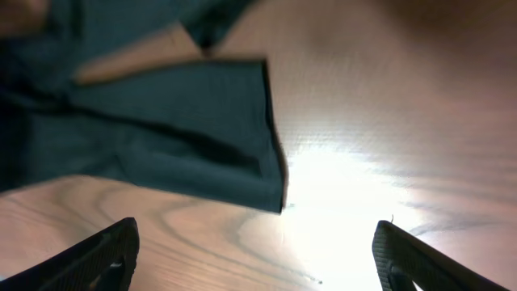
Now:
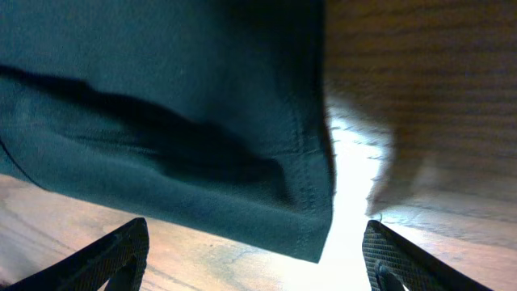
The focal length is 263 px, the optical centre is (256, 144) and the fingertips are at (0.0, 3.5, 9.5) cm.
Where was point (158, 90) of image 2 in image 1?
[204, 130]
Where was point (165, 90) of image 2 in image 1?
[207, 129]
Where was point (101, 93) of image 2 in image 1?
[178, 130]
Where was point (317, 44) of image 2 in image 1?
[266, 96]
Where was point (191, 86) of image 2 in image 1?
[219, 127]
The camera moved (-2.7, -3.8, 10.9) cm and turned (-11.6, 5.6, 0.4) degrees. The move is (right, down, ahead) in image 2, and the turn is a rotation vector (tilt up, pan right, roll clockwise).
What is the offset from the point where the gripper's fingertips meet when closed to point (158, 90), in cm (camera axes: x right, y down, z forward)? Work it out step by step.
In image 1: (204, 130)
Lens distortion: small, but the parallax is too slight for a reliable depth
Depth by eye ≈ 11.0 cm
Right of the camera = (x − centre x) × depth / focal length = (158 − 256) × 11.0 / 263 = -4.1 cm
Down from the camera = (y − centre y) × depth / focal length = (90 − 144) × 11.0 / 263 = -2.3 cm
Offset = (right, down, depth) − fingertips = (-4.1, -2.3, 11.0) − (0.0, 3.5, 9.5) = (-4.1, -5.8, 1.5) cm
Between the fingers? no
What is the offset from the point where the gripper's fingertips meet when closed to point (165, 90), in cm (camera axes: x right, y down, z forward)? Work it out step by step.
In image 1: (207, 129)
Lens distortion: small, but the parallax is too slight for a reliable depth
Depth by eye ≈ 10.9 cm
Right of the camera = (x − centre x) × depth / focal length = (165 − 256) × 10.9 / 263 = -3.8 cm
Down from the camera = (y − centre y) × depth / focal length = (90 − 144) × 10.9 / 263 = -2.2 cm
Offset = (right, down, depth) − fingertips = (-3.8, -2.2, 10.9) − (0.0, 3.5, 9.5) = (-3.8, -5.7, 1.4) cm
Between the fingers? no
